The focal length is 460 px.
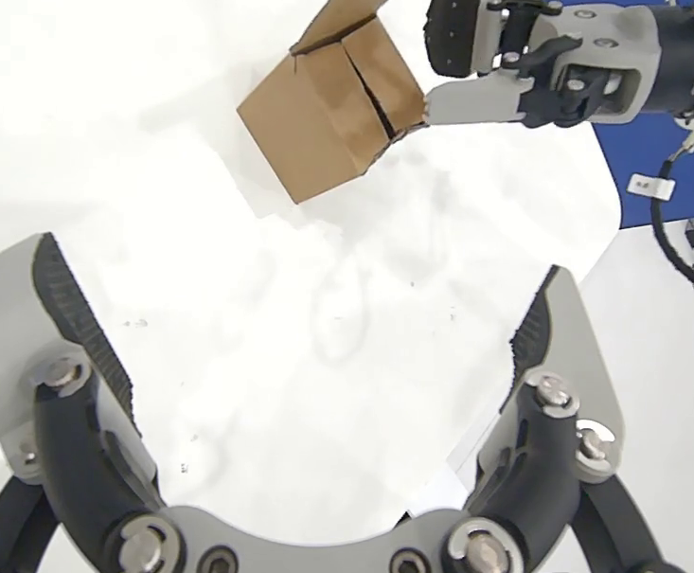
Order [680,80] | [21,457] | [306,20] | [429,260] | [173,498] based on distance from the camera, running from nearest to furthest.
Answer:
[21,457] < [680,80] < [173,498] < [306,20] < [429,260]

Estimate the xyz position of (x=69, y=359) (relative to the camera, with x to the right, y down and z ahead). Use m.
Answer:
(-0.050, 0.013, 0.078)

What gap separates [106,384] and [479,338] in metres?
0.393

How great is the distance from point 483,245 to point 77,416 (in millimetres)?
422

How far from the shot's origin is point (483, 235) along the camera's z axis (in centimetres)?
45.1

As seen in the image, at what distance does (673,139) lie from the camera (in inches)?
38.64

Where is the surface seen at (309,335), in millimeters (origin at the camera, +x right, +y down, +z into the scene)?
(-27, 35, 330)

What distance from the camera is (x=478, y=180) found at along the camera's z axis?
45.4 cm

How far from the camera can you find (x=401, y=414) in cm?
37.6

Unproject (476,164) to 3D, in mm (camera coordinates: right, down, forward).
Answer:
(129, -122, 455)

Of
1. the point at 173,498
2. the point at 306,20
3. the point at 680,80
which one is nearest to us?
the point at 680,80

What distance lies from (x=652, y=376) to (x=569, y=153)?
7.201 ft

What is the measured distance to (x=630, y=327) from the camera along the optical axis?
2.213 meters

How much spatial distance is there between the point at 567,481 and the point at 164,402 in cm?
24.4

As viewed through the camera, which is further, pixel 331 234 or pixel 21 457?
pixel 331 234

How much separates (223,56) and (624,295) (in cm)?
235.9

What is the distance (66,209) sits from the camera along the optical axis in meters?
0.241

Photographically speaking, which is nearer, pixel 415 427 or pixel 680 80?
pixel 680 80

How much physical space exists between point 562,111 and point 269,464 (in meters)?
0.274

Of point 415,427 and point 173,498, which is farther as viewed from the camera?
point 415,427

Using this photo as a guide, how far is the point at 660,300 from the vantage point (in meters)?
2.404

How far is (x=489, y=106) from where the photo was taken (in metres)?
0.229

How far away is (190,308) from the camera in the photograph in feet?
0.922
